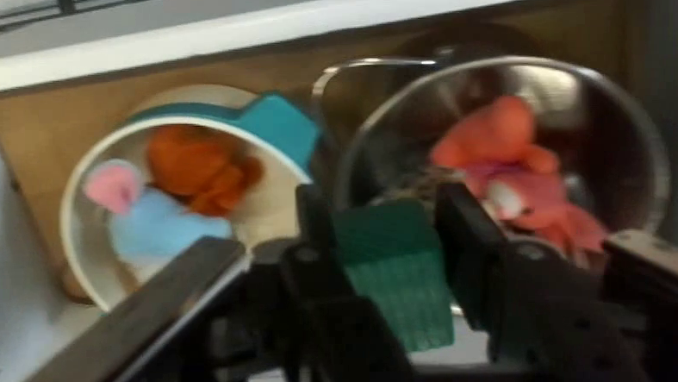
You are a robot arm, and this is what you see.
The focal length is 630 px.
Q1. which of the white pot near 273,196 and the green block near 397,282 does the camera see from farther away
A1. the white pot

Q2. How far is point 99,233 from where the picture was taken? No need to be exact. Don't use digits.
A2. thirty centimetres

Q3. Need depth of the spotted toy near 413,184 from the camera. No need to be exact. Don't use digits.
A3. twenty-nine centimetres

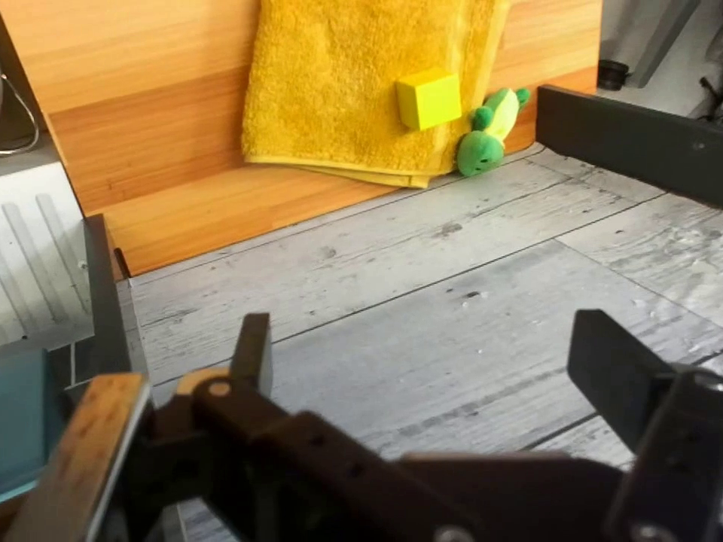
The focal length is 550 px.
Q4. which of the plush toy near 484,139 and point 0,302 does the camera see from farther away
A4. the plush toy near 484,139

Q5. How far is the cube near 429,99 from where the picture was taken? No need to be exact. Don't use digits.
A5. thirty-five centimetres

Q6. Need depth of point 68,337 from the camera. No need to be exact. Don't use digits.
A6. thirty-four centimetres

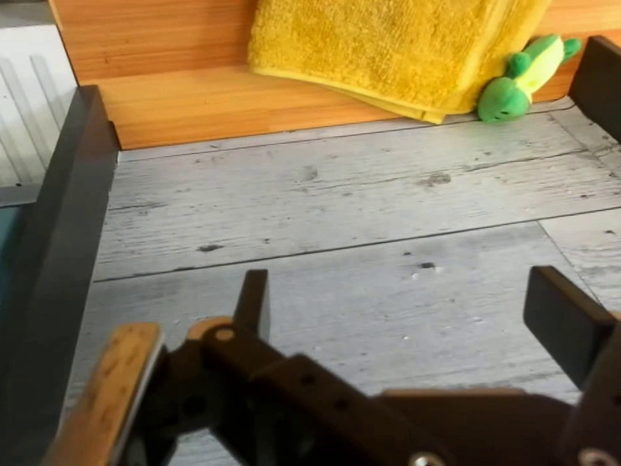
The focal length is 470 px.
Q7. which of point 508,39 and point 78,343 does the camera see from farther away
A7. point 508,39

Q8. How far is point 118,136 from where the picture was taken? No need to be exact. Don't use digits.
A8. thirty-one centimetres

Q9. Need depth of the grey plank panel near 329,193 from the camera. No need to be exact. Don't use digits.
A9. twenty-eight centimetres

